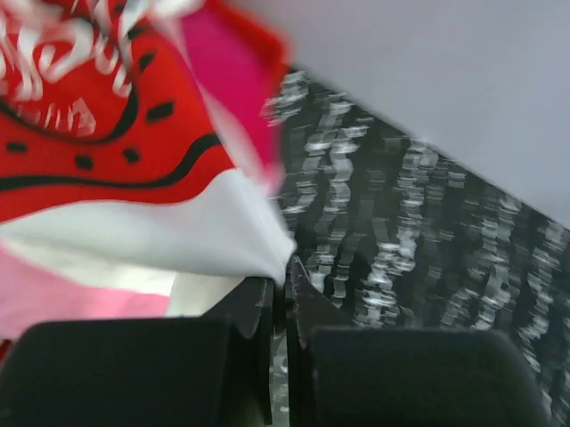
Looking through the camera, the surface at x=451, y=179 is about 590 millimeters away.
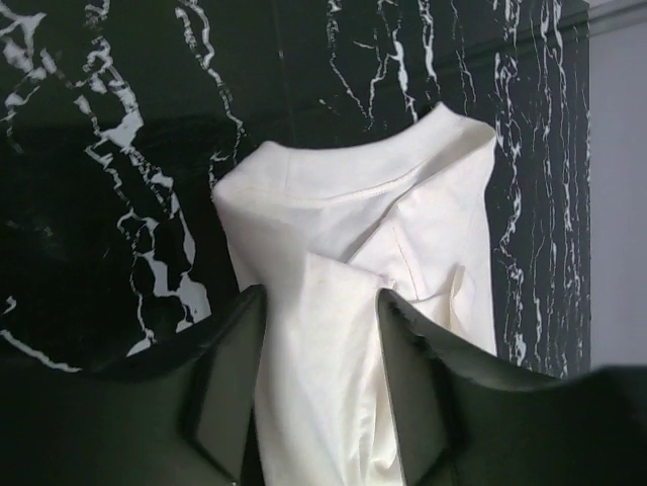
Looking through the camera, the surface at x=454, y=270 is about 273 millimeters away.
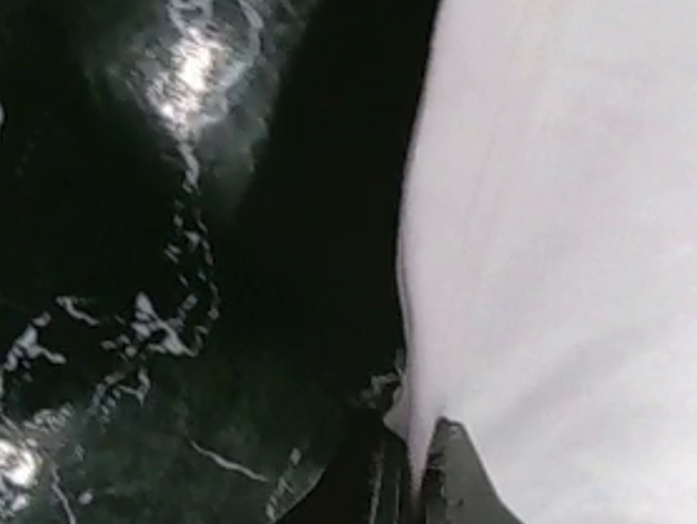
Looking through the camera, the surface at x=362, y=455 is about 121 millimeters away.
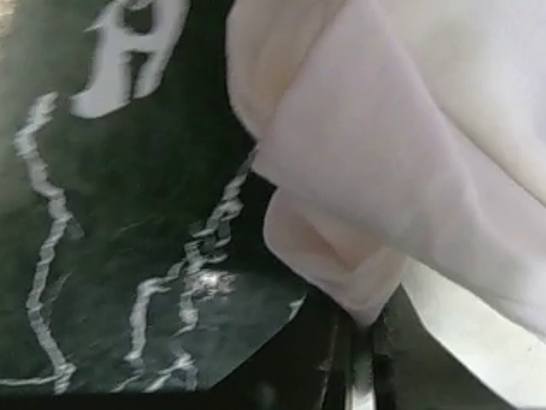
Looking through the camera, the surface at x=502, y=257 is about 137 millimeters away.
